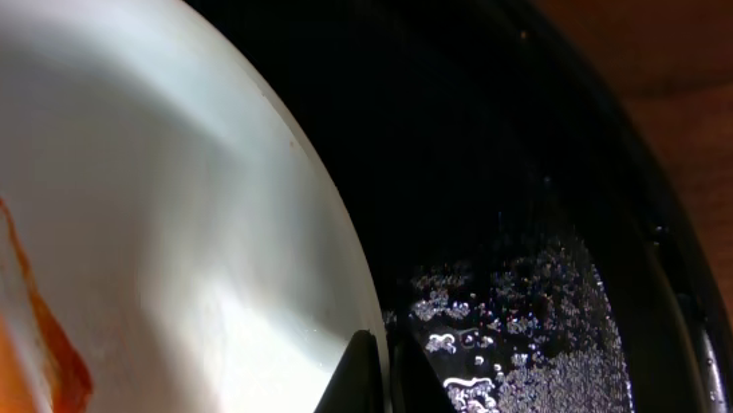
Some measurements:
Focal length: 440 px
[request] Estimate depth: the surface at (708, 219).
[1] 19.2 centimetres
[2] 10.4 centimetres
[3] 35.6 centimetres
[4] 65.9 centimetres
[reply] 2
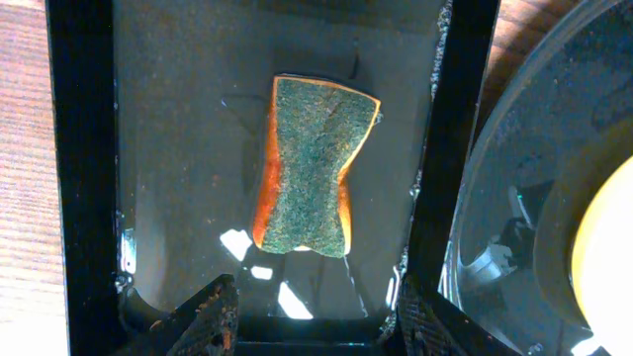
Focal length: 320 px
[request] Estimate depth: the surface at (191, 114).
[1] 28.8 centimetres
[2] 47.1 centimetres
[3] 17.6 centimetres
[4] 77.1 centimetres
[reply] 3
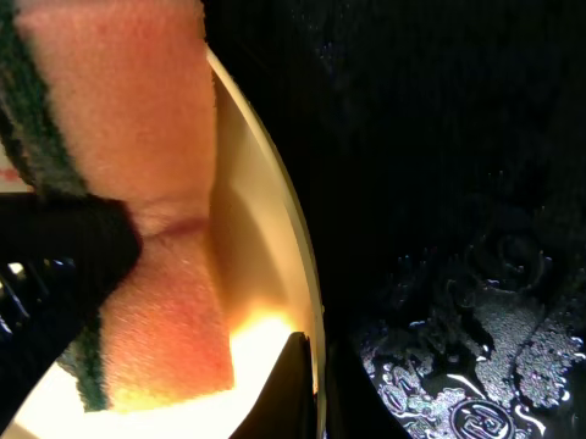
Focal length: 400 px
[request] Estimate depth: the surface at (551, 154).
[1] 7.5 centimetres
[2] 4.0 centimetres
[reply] 1
